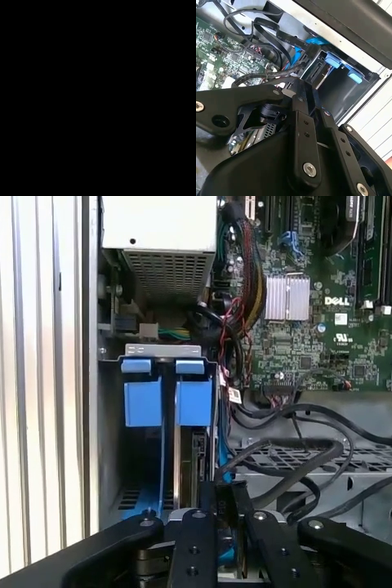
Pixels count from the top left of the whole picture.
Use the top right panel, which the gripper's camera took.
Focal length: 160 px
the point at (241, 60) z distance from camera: 32 centimetres
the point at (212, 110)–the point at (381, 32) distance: 15 centimetres
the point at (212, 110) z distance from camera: 7 centimetres
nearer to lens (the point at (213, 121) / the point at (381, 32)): the point at (213, 121)
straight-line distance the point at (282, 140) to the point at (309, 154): 2 centimetres
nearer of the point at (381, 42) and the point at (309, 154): the point at (309, 154)
